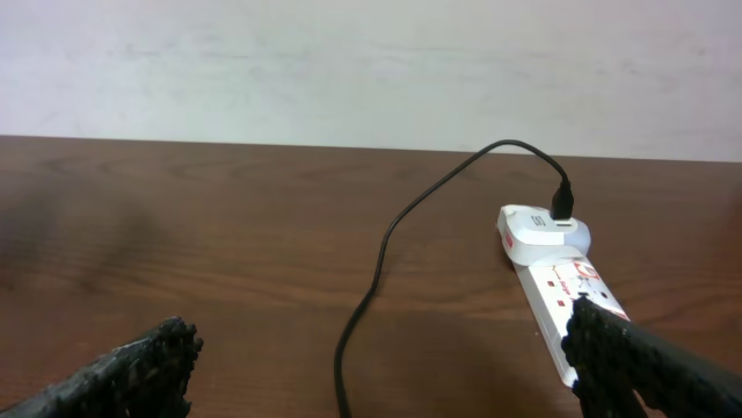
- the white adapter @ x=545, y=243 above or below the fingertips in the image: above
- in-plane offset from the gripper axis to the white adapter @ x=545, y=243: right 6.0 inches and down 3.6 inches
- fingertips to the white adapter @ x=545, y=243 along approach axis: 8.2 inches
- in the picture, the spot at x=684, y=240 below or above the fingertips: above
